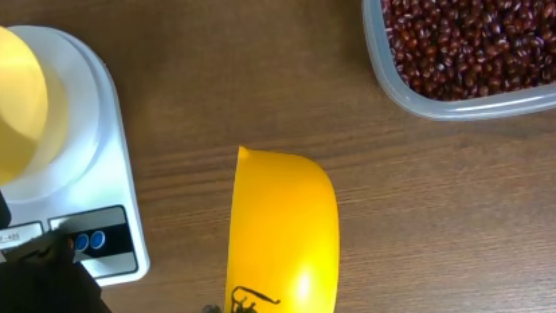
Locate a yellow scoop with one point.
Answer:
(286, 243)

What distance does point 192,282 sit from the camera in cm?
34.5

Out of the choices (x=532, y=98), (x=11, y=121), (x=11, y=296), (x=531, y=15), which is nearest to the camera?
(x=11, y=296)

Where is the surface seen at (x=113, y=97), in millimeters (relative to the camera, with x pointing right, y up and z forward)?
(-132, 48, 340)

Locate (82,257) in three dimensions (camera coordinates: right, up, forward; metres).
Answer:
(-0.158, -0.081, 0.336)

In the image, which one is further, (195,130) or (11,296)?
(195,130)

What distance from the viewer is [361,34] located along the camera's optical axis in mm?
350

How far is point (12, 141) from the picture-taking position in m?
0.32

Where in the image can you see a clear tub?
(379, 42)

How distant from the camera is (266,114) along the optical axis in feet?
1.15

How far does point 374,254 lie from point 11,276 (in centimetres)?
25.3

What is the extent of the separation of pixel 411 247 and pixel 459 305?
5.3 centimetres

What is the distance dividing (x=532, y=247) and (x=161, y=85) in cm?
30.8

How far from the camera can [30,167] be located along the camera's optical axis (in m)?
0.29

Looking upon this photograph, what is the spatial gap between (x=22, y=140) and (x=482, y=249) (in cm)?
35.8

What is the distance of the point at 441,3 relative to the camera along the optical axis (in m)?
0.30

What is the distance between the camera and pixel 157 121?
357mm

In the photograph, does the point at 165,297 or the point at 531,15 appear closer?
the point at 531,15

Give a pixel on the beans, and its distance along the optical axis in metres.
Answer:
(500, 15), 0.302 metres

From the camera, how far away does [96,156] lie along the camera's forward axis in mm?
333
